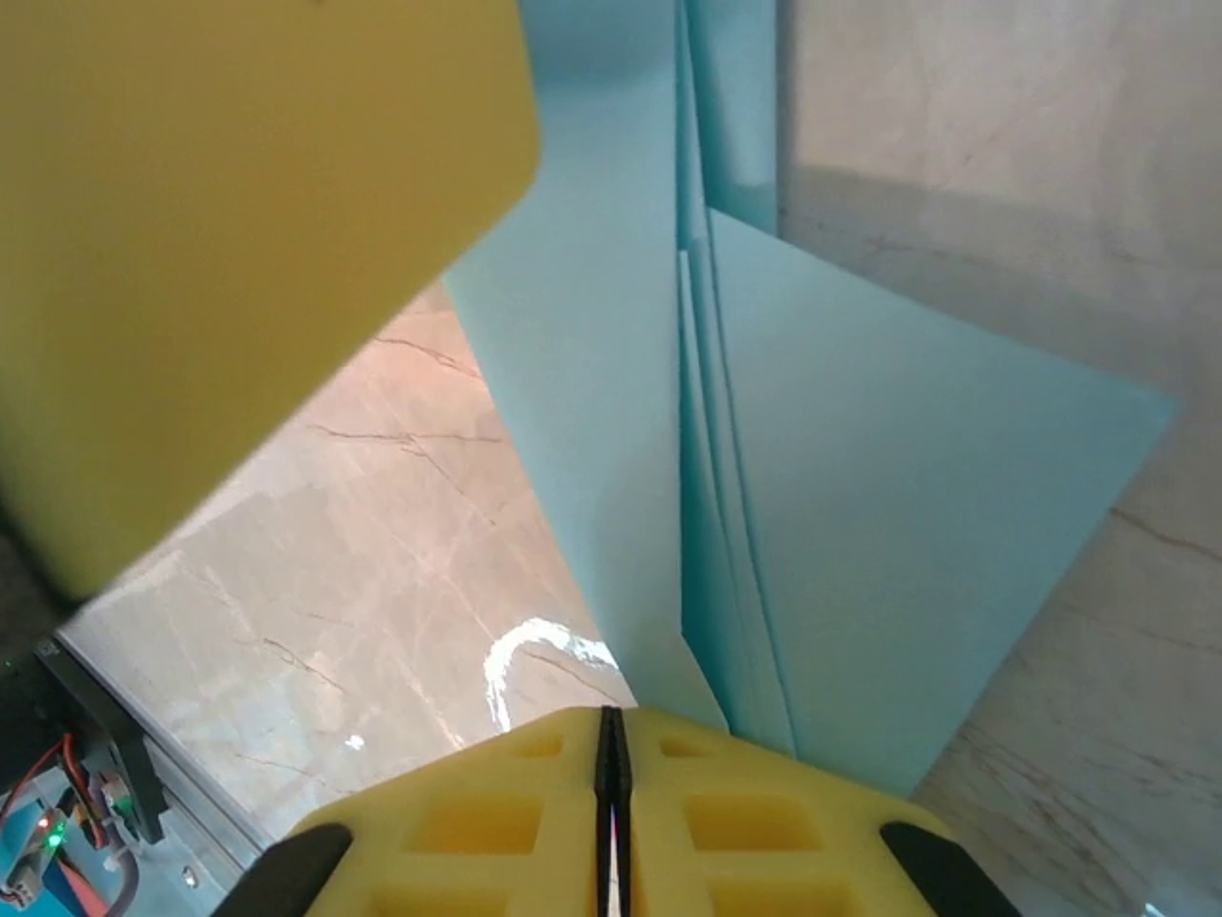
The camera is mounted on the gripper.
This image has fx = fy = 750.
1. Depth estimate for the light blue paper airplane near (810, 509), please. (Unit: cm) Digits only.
6.9
